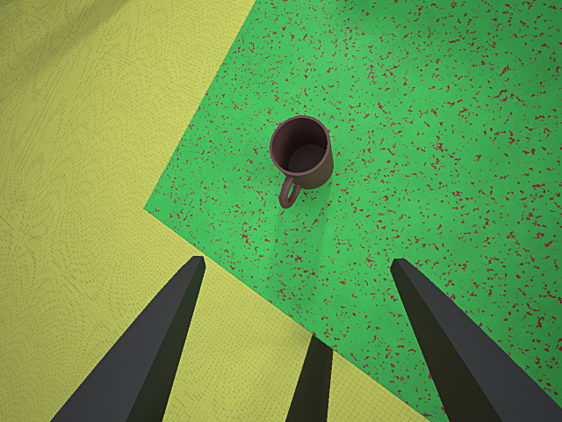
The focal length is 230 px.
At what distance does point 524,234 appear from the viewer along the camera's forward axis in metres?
0.265

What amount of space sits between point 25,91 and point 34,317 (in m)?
1.563

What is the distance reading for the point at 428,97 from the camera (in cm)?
30.4

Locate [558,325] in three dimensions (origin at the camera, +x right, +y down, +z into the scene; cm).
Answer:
(29.8, 12.3, 25.1)

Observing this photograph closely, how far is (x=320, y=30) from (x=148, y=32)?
5.214 ft

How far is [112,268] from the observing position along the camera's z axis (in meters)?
1.328

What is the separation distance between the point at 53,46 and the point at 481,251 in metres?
2.588

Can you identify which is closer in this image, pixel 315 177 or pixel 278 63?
pixel 315 177

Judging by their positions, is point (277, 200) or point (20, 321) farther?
point (20, 321)

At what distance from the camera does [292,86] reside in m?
0.355

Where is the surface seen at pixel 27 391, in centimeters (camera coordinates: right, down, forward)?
(-153.6, 109.4, 141.4)

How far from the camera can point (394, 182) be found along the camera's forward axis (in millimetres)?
306

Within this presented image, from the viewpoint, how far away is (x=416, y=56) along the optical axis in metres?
0.312

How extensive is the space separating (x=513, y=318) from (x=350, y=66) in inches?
14.64

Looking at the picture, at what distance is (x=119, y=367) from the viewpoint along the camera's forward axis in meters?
0.078

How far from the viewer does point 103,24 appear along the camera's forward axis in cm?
152.7

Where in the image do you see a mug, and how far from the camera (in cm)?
(301,156), 33.8 cm

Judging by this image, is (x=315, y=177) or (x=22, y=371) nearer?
(x=315, y=177)
